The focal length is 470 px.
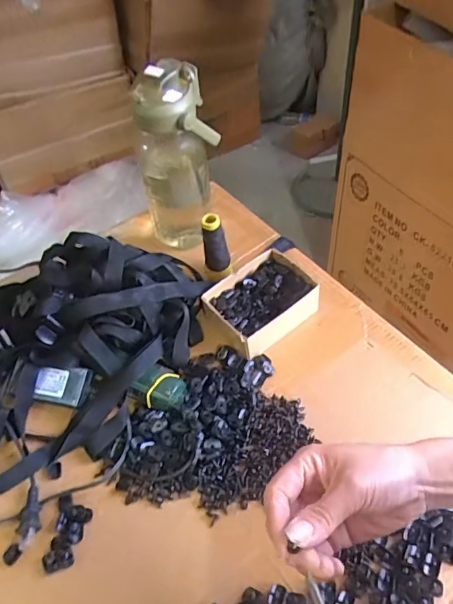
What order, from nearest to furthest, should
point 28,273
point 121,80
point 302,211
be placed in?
point 28,273
point 121,80
point 302,211

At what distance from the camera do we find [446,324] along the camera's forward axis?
50.46 inches

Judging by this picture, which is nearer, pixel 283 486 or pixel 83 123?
pixel 283 486

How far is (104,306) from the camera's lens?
0.570 meters

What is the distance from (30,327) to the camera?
0.564 metres

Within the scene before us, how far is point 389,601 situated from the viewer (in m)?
0.418

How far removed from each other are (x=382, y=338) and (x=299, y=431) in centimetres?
17.0

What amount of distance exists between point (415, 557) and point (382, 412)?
15.7 centimetres

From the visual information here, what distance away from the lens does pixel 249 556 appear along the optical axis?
464mm

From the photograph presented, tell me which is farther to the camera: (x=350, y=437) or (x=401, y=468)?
(x=350, y=437)

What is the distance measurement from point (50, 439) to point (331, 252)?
122.1 centimetres

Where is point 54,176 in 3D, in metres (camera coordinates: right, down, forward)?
(-0.698, -0.511, 1.927)

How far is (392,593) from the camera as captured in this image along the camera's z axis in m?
0.422

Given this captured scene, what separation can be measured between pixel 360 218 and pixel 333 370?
2.951ft

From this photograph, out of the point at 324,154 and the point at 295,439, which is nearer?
the point at 295,439

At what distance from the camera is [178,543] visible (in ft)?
1.576

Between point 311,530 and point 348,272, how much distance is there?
1.315 meters

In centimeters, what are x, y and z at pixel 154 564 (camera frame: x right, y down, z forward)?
(-7.1, 25.9, 46.9)

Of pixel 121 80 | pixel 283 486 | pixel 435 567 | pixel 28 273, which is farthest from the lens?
pixel 121 80

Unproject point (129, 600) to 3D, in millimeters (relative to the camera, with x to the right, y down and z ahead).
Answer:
(-91, 279, 445)

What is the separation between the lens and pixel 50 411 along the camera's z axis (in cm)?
57.7

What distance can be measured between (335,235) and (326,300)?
3.012ft

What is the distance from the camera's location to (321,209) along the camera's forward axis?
6.588 ft
